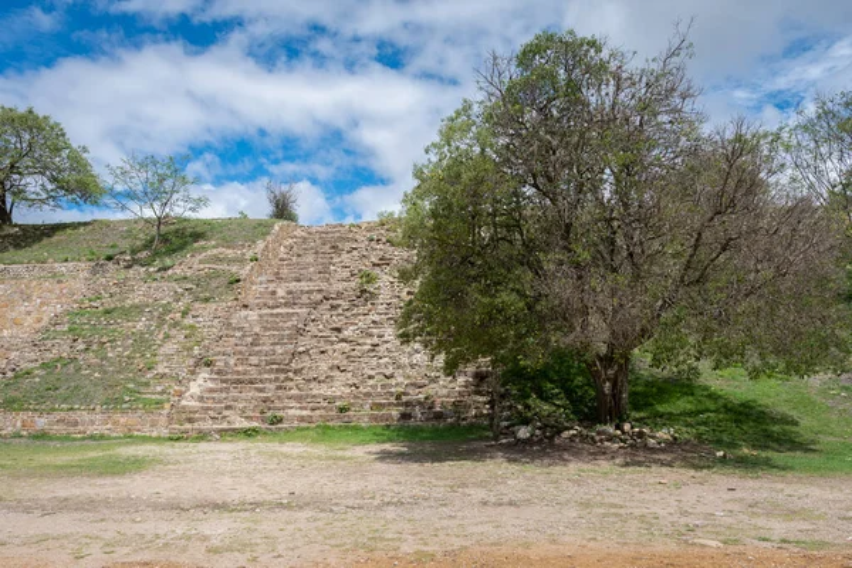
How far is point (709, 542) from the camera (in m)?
6.199
